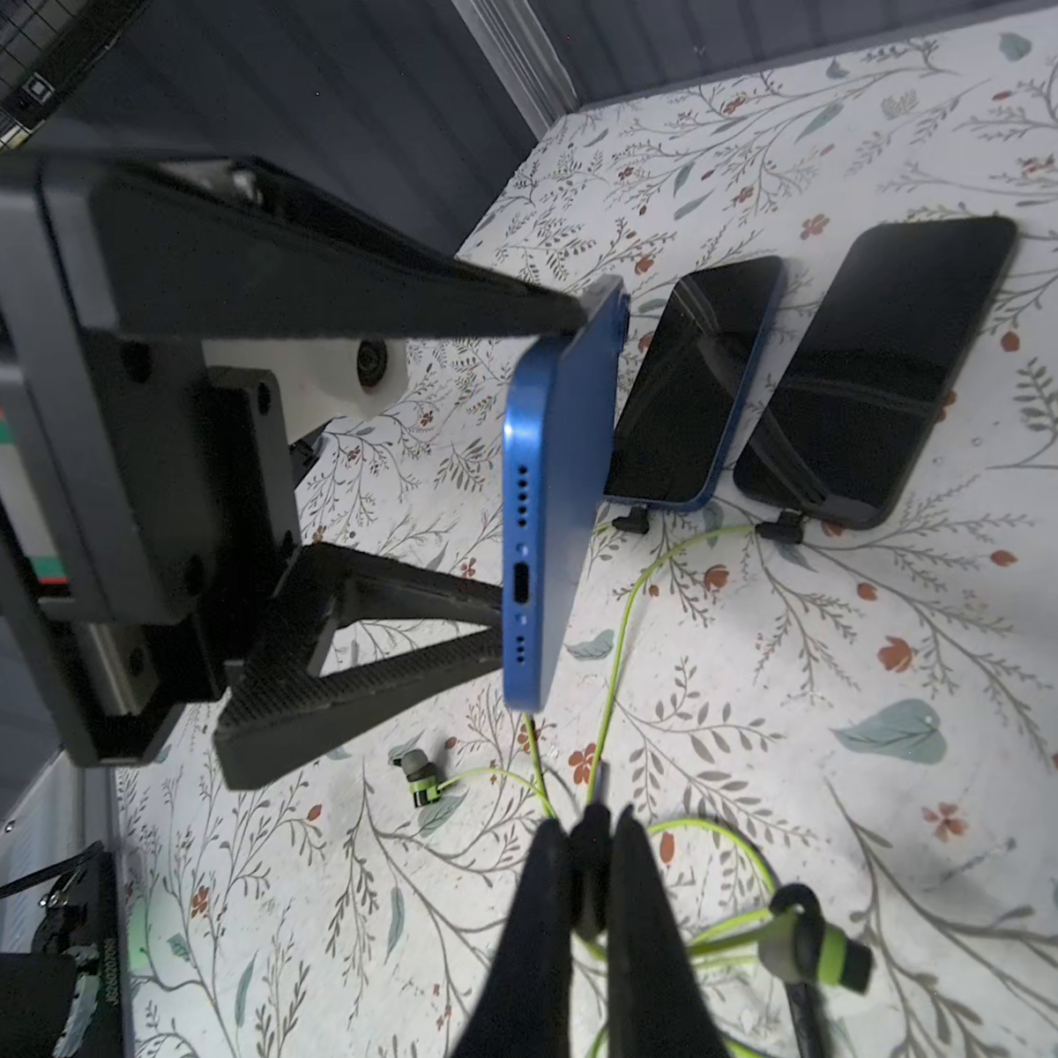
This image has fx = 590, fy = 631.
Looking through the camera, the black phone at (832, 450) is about 251 mm away.
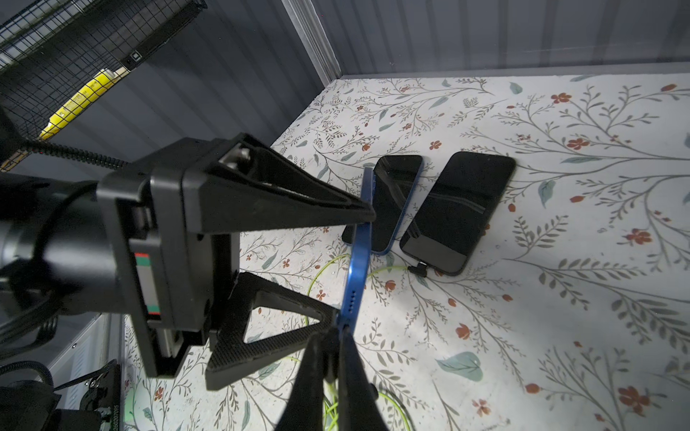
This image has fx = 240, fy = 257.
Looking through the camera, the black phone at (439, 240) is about 261 mm away.
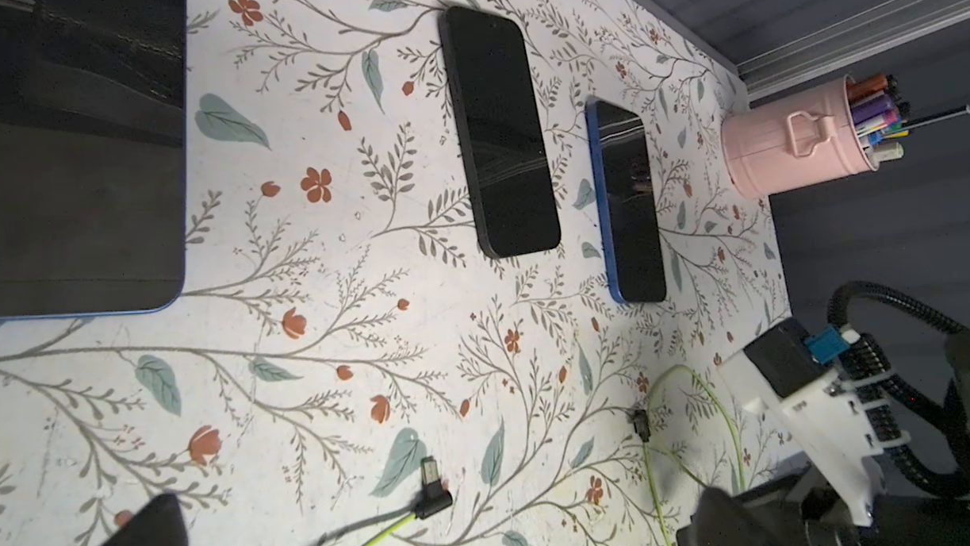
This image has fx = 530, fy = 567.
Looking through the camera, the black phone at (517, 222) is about 327 mm away.
